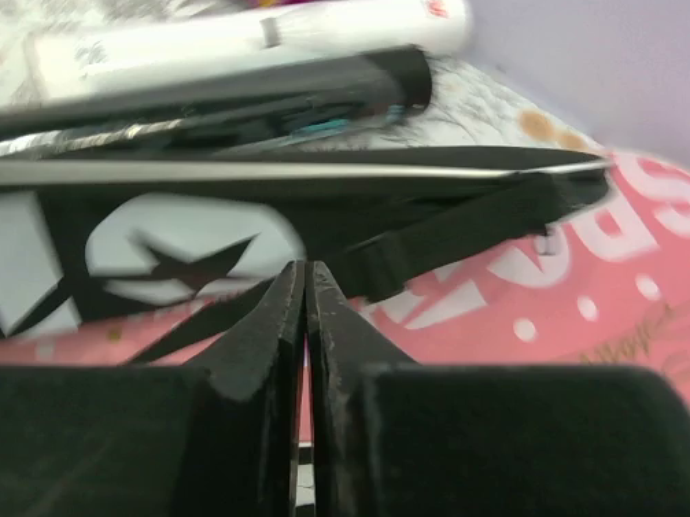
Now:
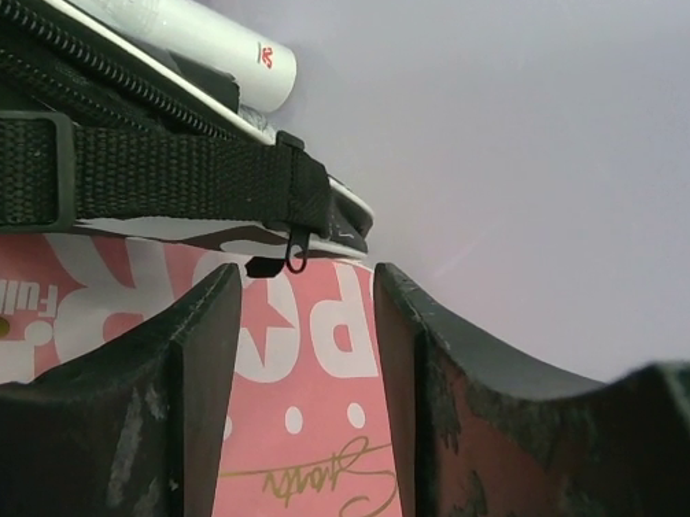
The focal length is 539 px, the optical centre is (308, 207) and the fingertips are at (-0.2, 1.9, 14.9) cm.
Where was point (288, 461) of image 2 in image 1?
[595, 342]
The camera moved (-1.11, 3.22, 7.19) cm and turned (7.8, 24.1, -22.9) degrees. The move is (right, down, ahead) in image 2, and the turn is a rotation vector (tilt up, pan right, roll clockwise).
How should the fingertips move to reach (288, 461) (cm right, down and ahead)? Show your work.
Same point in image 1: (595, 342)
Lens distortion: small, but the point shifts too little to triangulate reliably
Depth ≈ 34.1 cm
Right of the camera = (x - centre x) · depth / focal length = (288 - 308) · 34.1 / 539 = -1.3 cm
Down from the camera = (y - centre y) · depth / focal length = (461 - 207) · 34.1 / 539 = 16.1 cm
Offset = (right, down, depth) - fingertips = (-1.3, 16.1, 34.1) - (-0.2, 1.9, 14.9) = (-1.1, 14.2, 19.2) cm
Between the fingers? no
